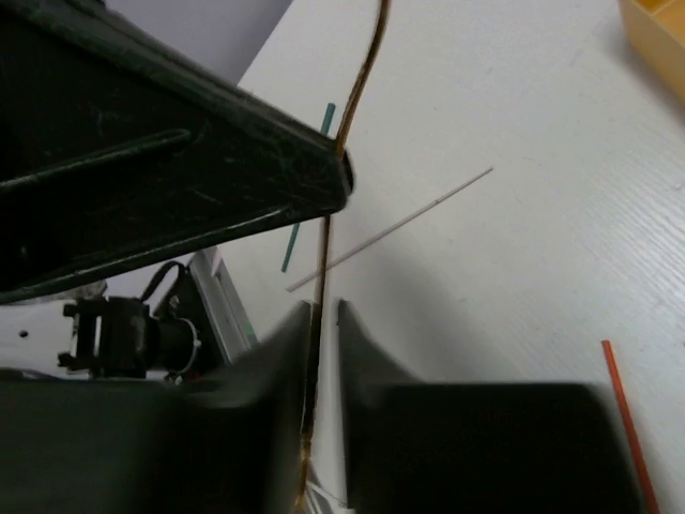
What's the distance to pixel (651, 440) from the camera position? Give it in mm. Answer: 235 mm.
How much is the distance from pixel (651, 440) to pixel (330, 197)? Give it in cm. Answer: 25.5 cm.
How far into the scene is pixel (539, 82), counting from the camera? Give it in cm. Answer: 31.5 cm.
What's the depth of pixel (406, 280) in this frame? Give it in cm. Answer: 35.6 cm.
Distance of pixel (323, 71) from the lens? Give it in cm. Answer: 47.5 cm.
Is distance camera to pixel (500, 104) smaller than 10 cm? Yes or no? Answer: No.
